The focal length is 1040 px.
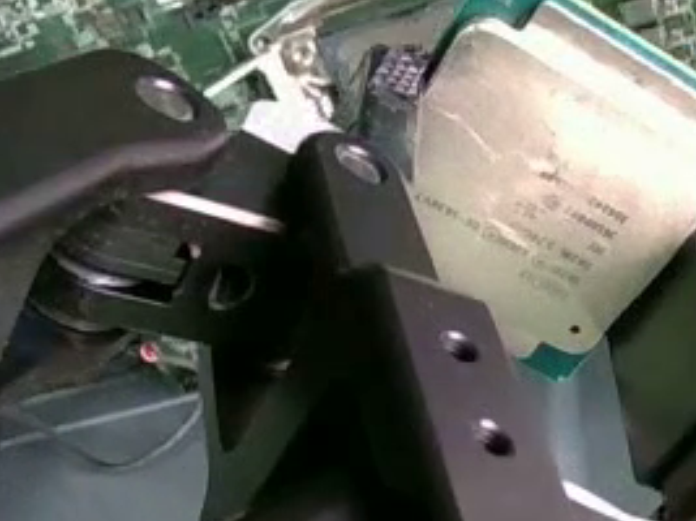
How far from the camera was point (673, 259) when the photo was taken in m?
0.148

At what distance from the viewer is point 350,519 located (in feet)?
0.253

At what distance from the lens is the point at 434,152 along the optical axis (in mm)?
143

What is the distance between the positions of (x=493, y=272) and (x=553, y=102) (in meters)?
0.028

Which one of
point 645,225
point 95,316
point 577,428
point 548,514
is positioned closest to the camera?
point 548,514

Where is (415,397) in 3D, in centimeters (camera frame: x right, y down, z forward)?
(0.5, 1.1, 8.1)

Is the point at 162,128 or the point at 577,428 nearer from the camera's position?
the point at 162,128

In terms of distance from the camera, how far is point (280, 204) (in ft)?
0.374

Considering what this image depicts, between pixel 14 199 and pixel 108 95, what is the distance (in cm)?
2.3

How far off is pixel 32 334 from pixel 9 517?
318 mm

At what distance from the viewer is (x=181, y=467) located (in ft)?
1.236

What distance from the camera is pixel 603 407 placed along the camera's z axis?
1.051 ft

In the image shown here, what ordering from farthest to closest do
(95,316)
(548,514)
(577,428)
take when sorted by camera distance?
(577,428) > (95,316) > (548,514)

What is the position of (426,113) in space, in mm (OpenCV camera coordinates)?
(11, -20, 140)

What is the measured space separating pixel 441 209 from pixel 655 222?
3.0 centimetres

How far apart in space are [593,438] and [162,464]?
0.160 m

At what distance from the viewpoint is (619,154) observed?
13.9 centimetres

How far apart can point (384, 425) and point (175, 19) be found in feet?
0.911

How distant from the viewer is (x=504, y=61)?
0.135 metres

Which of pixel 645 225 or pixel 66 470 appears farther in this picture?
pixel 66 470

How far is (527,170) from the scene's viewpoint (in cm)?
14.2

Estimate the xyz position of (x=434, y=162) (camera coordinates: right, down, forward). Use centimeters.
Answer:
(1.2, -1.3, 14.4)
